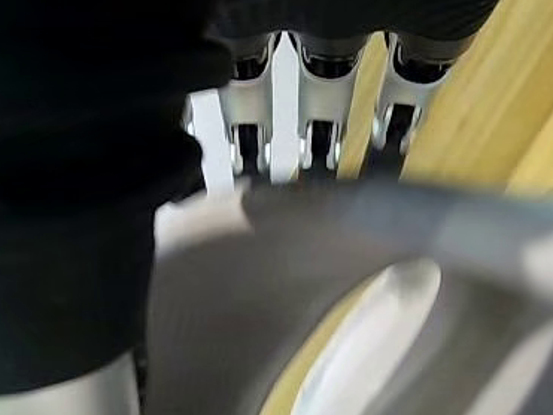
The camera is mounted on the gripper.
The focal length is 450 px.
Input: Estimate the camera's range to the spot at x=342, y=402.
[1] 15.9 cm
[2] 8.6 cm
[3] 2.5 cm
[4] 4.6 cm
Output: 1
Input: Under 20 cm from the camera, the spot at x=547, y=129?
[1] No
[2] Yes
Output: 2
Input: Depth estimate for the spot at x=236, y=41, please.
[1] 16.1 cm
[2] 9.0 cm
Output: 2
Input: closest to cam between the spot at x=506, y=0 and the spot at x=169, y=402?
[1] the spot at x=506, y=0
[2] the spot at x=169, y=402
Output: 2
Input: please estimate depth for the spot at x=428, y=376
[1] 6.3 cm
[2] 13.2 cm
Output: 2
